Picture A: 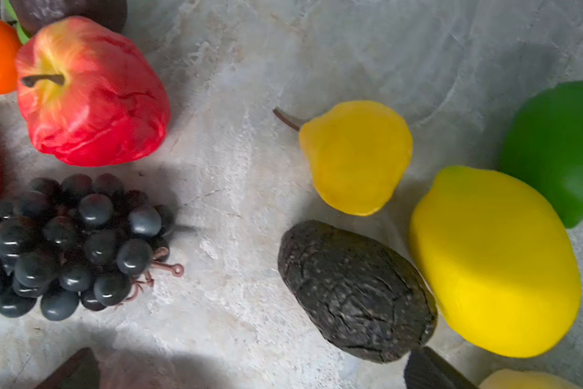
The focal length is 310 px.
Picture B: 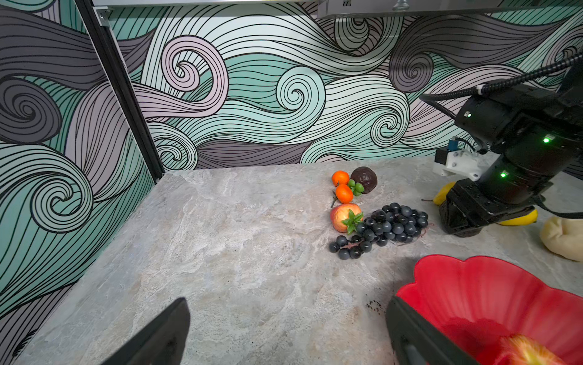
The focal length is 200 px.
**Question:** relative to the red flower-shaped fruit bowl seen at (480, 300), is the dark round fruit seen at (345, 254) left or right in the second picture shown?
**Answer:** left

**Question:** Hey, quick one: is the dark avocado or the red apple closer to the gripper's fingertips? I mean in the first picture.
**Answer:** the dark avocado

